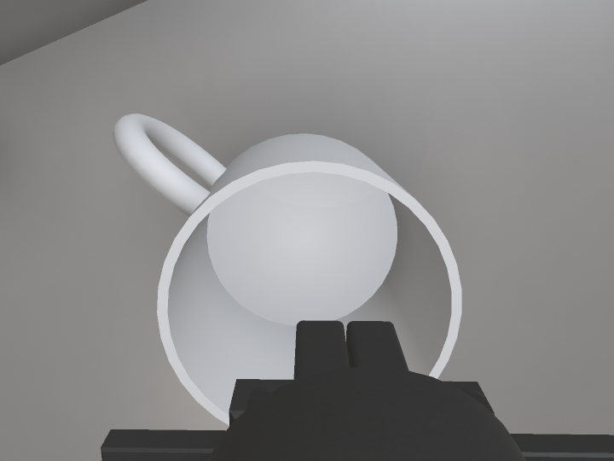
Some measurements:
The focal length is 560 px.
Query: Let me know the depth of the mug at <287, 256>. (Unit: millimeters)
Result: Close to 245 mm.
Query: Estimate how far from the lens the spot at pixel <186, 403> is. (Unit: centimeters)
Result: I'd say 26.5 cm.
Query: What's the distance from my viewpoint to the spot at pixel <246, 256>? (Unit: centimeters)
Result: 24.4 cm, roughly.
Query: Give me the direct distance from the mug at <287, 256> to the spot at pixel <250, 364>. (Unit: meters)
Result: Somewhere around 0.055 m.
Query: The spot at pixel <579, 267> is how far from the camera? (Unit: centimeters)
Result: About 25.5 cm from the camera.
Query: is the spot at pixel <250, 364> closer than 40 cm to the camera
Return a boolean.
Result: True
